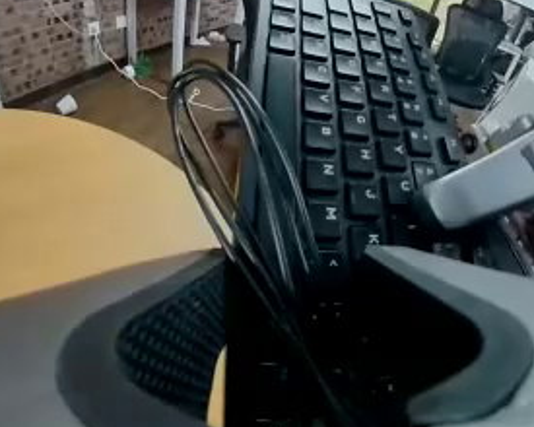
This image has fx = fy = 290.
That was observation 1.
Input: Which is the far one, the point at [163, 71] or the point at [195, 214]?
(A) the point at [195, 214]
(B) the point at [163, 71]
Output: (B)
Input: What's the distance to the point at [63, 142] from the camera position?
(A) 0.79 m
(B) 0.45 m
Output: (B)
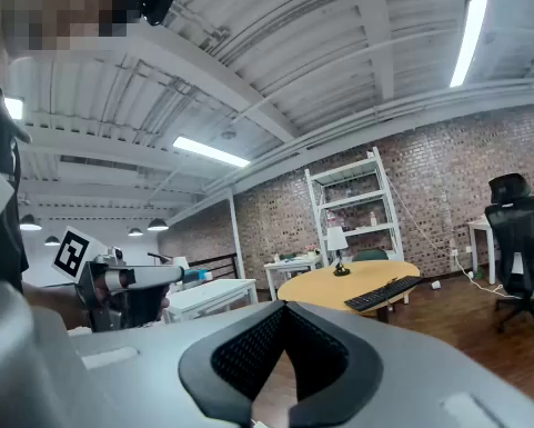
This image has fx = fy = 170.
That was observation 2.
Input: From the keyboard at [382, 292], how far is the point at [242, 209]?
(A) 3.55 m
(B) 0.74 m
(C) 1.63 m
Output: (A)
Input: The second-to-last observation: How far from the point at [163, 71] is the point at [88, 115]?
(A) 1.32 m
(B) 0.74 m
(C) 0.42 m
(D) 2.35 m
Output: (B)
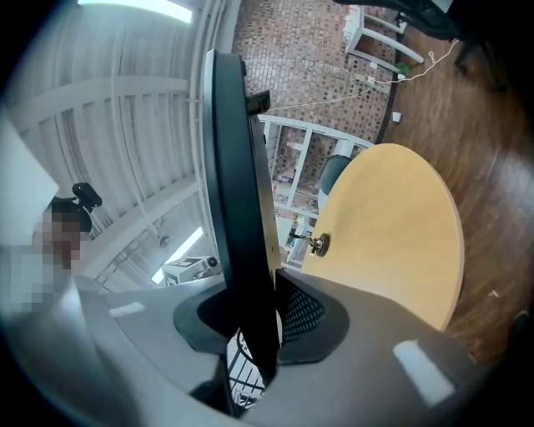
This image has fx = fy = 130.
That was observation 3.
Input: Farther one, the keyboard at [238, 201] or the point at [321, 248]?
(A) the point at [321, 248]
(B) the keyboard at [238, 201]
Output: (A)
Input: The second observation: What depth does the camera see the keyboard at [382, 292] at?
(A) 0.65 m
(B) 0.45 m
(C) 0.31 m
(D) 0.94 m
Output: (A)
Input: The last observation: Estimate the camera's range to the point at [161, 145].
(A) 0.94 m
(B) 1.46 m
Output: (B)
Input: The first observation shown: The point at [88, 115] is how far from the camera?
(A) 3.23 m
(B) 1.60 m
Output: (B)
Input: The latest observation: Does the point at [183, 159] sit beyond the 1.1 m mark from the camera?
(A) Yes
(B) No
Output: (A)
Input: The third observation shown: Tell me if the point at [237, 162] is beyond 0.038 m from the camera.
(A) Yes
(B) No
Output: (A)
